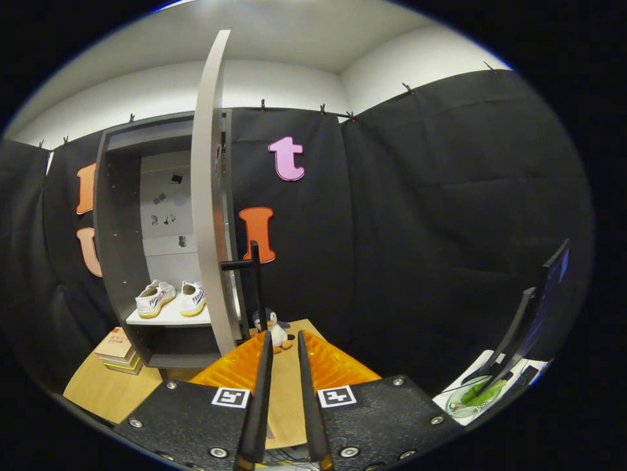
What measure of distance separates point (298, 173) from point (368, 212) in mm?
423

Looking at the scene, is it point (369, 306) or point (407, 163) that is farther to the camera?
point (369, 306)

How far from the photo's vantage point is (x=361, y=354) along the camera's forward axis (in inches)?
44.31

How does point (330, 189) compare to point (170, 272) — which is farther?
point (330, 189)

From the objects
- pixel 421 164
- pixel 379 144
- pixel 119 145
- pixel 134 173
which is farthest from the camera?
pixel 379 144

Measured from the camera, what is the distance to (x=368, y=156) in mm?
1042

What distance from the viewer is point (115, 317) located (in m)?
0.648

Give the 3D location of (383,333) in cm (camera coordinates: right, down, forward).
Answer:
(39.6, 59.1, 100.5)

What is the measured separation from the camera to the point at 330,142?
1.090 m

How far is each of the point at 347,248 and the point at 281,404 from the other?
2.941 feet

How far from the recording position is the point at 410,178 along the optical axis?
0.848 metres

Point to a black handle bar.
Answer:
(248,263)

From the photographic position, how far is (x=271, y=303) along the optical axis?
103.9 cm

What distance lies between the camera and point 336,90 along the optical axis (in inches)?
45.60

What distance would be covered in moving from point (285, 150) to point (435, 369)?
1.437 metres

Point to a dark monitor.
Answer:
(537,307)

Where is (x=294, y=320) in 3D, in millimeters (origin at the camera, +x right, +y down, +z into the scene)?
(-93, 530, 1085)

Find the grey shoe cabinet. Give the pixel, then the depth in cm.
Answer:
[119, 216], 42.0 cm

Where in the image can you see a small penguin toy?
(275, 330)

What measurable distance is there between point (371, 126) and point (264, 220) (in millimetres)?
810

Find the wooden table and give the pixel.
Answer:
[102, 389]

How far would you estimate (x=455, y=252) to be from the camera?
695 millimetres
